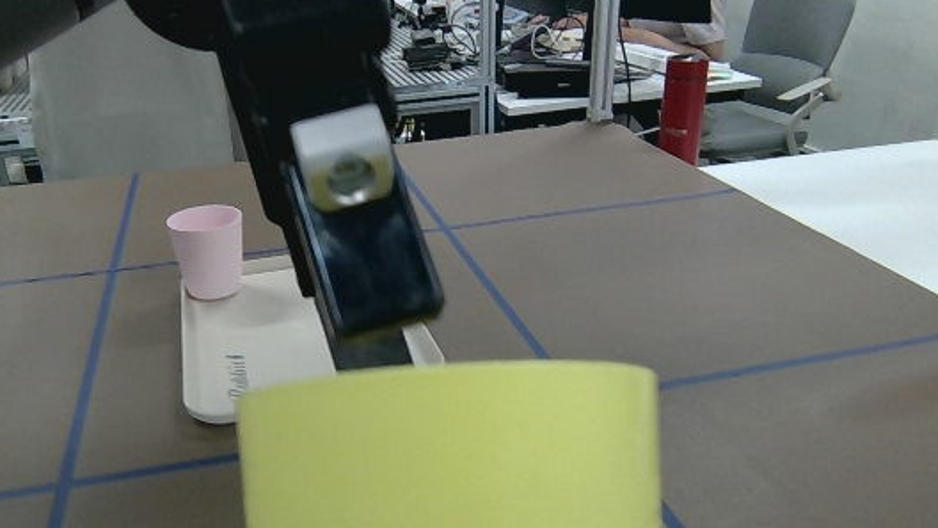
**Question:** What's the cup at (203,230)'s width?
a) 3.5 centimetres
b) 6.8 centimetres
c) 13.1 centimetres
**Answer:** b

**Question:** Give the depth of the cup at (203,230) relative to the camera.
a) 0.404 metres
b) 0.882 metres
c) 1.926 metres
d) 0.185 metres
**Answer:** b

